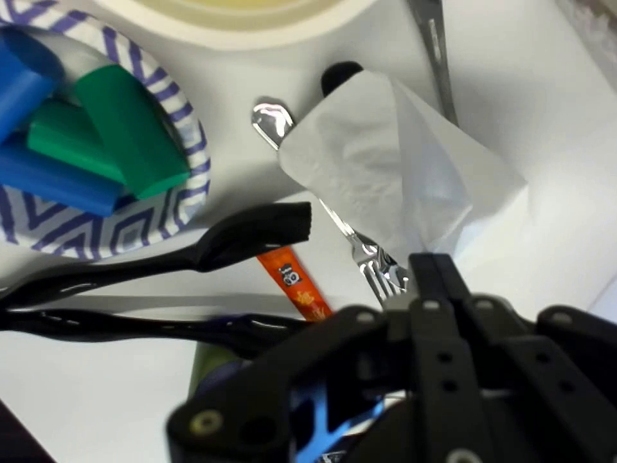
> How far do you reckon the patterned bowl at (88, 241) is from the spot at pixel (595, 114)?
Somewhere around 31.5cm.
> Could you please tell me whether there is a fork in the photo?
Yes, there is a metal fork partly covered by a thin white sheet.
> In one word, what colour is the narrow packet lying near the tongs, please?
Orange
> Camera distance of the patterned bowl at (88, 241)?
Somewhere near 29.2cm.
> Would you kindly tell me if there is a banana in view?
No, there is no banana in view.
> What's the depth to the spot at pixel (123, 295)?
36.3cm or so.
